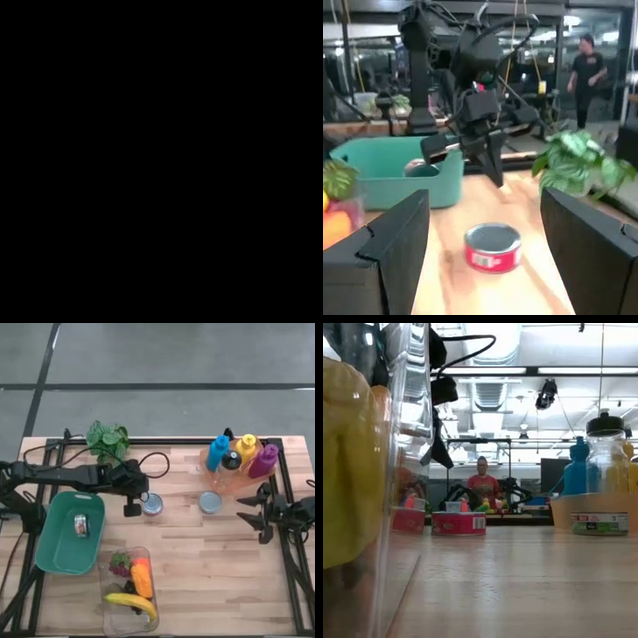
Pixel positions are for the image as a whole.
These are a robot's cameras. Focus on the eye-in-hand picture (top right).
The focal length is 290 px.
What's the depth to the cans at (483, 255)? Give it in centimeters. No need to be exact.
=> Roughly 39 cm from the viewpoint.
